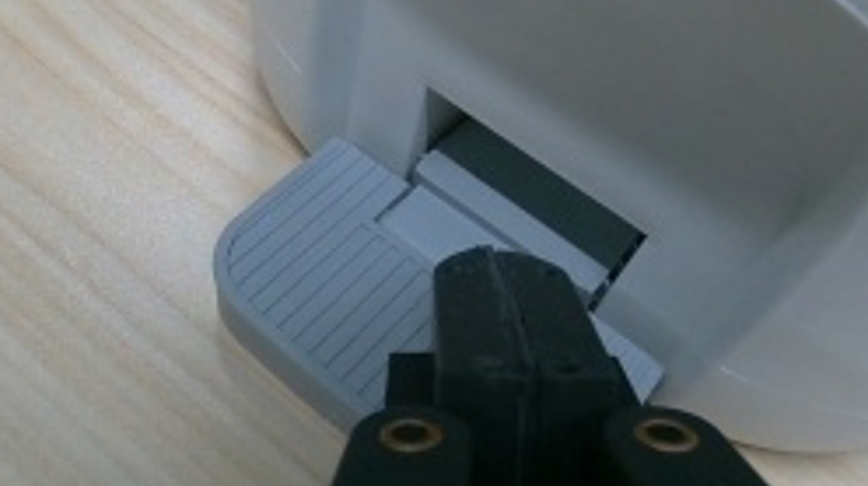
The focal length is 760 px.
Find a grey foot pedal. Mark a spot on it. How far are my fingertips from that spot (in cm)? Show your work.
Where the fingertips would meet: pixel (486, 309), depth ≈ 11.2 cm
Grey foot pedal: pixel (330, 249), depth ≈ 12.1 cm
Ahead = object depth - fingertip depth = 12.1 - 11.2 = 0.9 cm
Right of the fingertips ≈ -2.4 cm
Down from the fingertips ≈ -0.9 cm
Distance = √(ahead² + right² + down²) = √(0.9² + (-2.4)² + (-0.9)²) = 2.7 cm
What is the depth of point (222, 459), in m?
0.109
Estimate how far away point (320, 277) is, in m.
0.118
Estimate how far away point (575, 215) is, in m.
0.119
